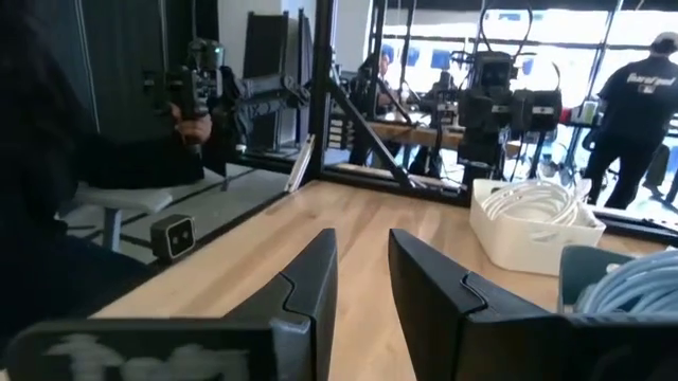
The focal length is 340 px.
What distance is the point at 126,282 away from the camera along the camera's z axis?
1.275 ft

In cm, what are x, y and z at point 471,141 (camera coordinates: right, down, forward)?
(26.5, -9.3, 67.4)

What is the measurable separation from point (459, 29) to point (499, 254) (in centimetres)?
416.0

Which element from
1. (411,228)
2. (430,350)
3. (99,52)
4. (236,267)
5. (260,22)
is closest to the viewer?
(430,350)

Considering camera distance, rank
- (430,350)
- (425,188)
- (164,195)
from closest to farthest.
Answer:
1. (430,350)
2. (425,188)
3. (164,195)

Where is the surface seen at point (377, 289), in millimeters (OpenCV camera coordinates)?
(50, 123, 418)

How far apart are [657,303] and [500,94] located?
1.110 feet

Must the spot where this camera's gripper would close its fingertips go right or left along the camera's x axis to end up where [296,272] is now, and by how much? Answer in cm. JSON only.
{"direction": "left", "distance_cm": 1.9}

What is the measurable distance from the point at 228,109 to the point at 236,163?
0.14 metres

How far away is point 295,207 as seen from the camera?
64.6 centimetres

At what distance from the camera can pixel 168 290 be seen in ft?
1.26

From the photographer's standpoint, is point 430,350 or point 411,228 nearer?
point 430,350

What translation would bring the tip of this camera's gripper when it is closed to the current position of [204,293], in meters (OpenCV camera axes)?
(-0.158, 0.099, 0.273)

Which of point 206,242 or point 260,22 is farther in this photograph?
point 260,22

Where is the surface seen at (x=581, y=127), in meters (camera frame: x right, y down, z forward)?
(2.411, -0.604, 3.363)

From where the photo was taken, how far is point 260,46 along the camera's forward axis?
3685 millimetres

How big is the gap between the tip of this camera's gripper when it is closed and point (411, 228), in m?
0.51

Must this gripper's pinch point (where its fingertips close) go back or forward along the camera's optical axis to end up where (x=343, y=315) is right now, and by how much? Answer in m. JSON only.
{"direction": "forward", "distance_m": 0.257}

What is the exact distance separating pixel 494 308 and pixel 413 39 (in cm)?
428.4

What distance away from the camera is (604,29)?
11.701ft

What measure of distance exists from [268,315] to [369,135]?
71.5 centimetres

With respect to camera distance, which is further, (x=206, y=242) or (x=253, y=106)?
(x=253, y=106)

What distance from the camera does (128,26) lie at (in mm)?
2709

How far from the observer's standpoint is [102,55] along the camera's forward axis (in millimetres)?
2558

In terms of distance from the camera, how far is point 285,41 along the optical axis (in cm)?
372.6

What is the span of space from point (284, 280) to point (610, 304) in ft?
1.30

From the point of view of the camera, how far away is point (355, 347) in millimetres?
325
